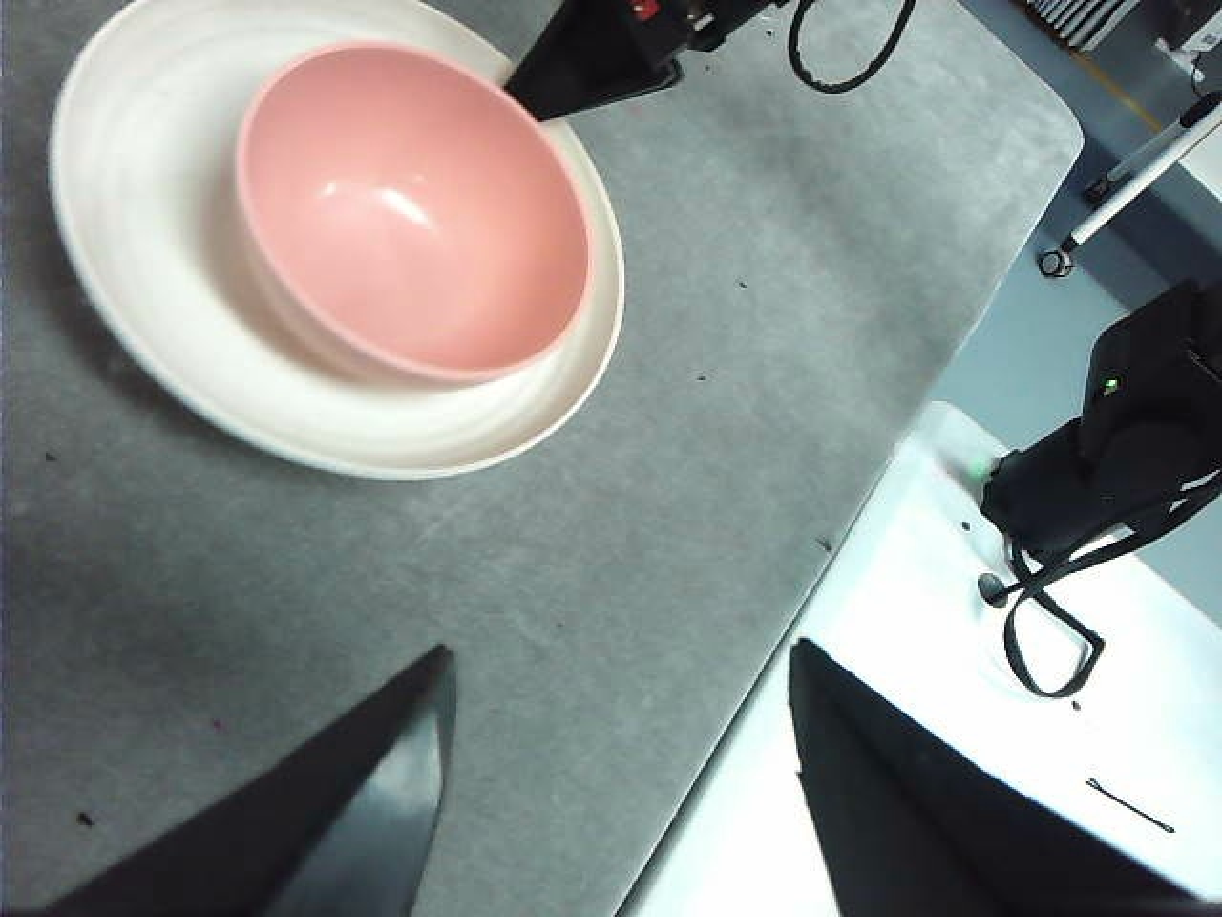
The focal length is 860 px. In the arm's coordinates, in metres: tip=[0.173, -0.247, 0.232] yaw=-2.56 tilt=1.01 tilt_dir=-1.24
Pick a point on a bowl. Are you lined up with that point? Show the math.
Bowl: pixel (411, 213)
Where the gripper would land if lowered vertically: (393, 893)
Offset right in the picture ≈ -0.038 m (as if seen from straight overhead; perspective puts the point's pixel right of the landing spot)
Offset up in the picture ≈ 0.270 m
Picture right, in the arm's axes = (cos(yaw), sin(yaw)) = (cos(-2.56), sin(-2.56)) = (-0.836, -0.549)
Picture up, in the arm's axes = (-sin(yaw), cos(yaw)) = (0.549, -0.836)
Move = offset right × picture right + offset up × picture up = -0.038 × (-0.836, -0.549) + 0.270 × (0.549, -0.836) = (0.180, -0.205) m
Target = tip + move = (0.173, -0.247) + (0.180, -0.205) = (0.353, -0.452) m
Distance to move = √(0.180² + (-0.205)²) = 0.273 m
Lined up (within 0.02 m)? 0.273 ≥ 0.02, so no
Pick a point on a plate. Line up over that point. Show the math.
Plate: pixel (174, 325)
Where the gripper would land if lowered vertically: (393, 893)
Offset right in the picture ≈ -0.110 m
Offset up in the picture ≈ 0.174 m
Picture right, in the arm's axes = (cos(yaw), sin(yaw)) = (cos(-2.56), sin(-2.56)) = (-0.836, -0.549)
Picture up, in the arm's axes = (-sin(yaw), cos(yaw)) = (0.549, -0.836)
Move = offset right × picture right + offset up × picture up = -0.110 × (-0.836, -0.549) + 0.174 × (0.549, -0.836) = (0.187, -0.085) m
Target = tip + move = (0.173, -0.247) + (0.187, -0.085) = (0.360, -0.332) m
Distance to move = √(0.187² + (-0.085)²) = 0.205 m
Already lined up (within 0.02 m)? 0.205 ≥ 0.02, so no
